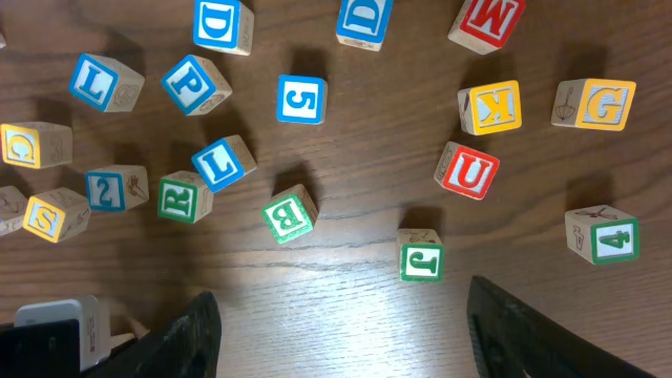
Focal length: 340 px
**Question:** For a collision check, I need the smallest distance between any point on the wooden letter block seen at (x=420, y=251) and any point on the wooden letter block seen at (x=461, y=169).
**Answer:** 3.6 centimetres

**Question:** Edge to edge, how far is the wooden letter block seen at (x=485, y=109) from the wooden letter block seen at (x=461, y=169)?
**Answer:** 0.8 centimetres

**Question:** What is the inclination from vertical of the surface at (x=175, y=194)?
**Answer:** 90 degrees

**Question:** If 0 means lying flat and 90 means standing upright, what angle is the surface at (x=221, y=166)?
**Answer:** 0 degrees

